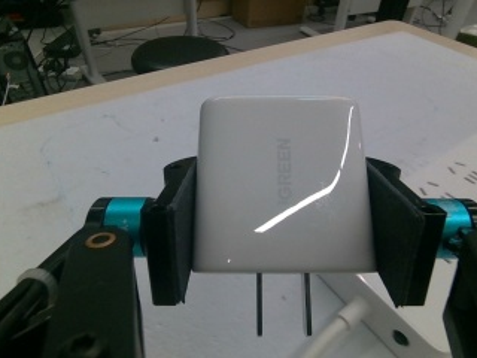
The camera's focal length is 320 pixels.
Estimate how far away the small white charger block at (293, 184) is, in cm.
9.0
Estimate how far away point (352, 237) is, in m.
0.09
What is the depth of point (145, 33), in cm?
215.1
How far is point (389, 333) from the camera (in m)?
0.17
